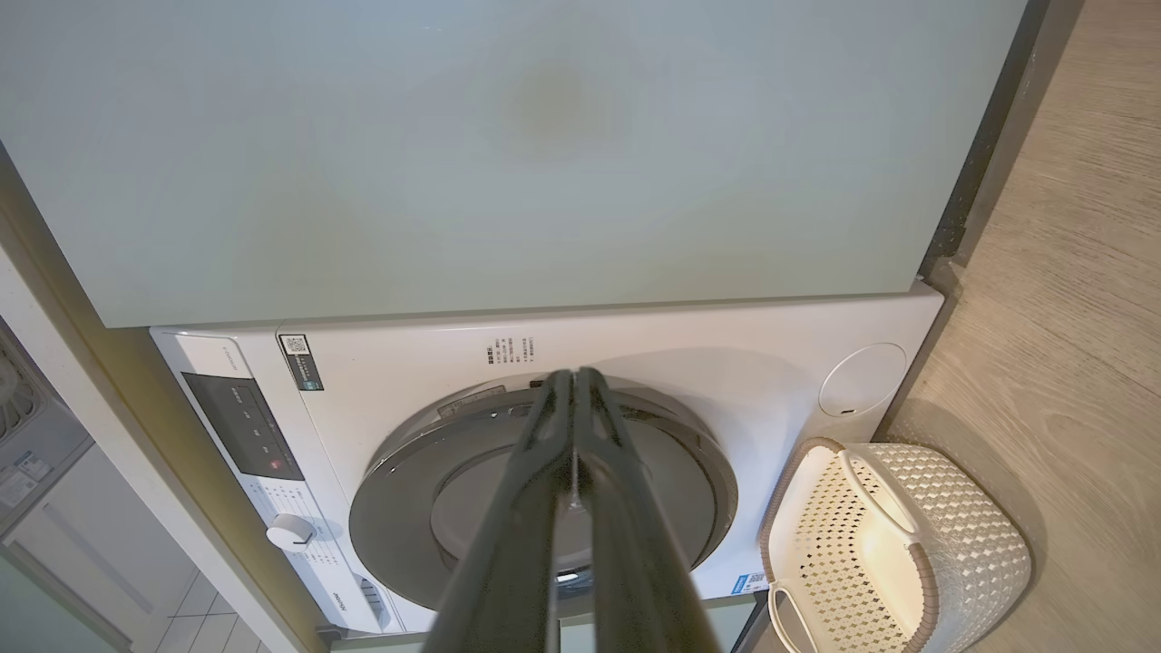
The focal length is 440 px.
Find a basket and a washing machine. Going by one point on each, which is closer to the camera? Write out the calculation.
Basket: at (896, 560), depth ≈ 55.4 cm
Washing machine: at (365, 411), depth ≈ 42.9 cm
Compare the depths: 42.9 < 55.4
Closer: washing machine
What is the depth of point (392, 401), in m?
0.43
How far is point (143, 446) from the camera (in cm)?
40.2
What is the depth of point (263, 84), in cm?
27.9
